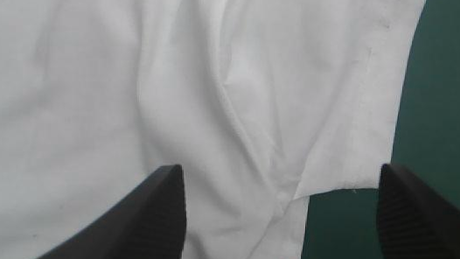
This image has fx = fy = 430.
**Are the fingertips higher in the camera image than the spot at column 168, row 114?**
No.

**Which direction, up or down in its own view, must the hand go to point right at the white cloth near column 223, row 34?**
Shift up.

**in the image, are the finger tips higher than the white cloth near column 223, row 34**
No.

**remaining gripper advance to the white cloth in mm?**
106 millimetres.

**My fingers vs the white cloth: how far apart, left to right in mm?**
Maybe 27 millimetres left.

